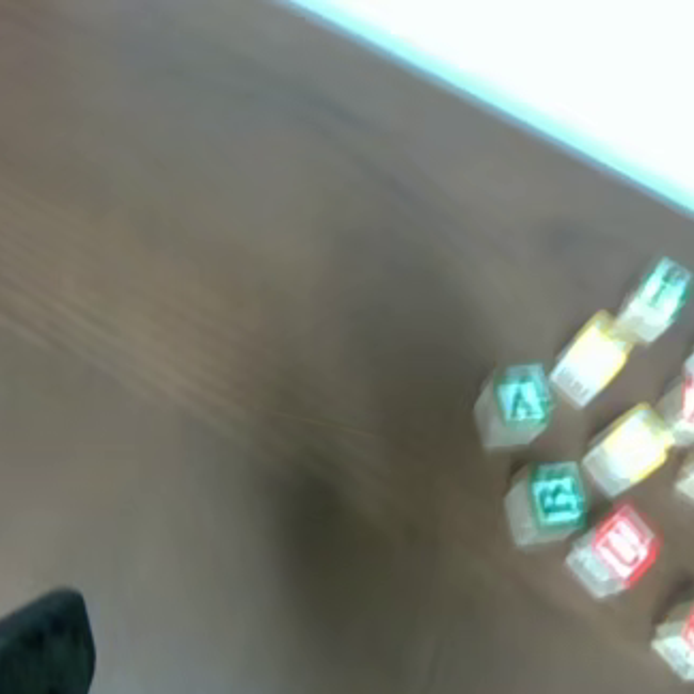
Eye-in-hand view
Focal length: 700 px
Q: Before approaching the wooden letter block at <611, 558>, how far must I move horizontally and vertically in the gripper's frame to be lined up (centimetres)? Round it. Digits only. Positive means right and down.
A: 11, 17
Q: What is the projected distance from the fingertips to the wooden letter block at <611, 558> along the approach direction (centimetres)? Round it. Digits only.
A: 22
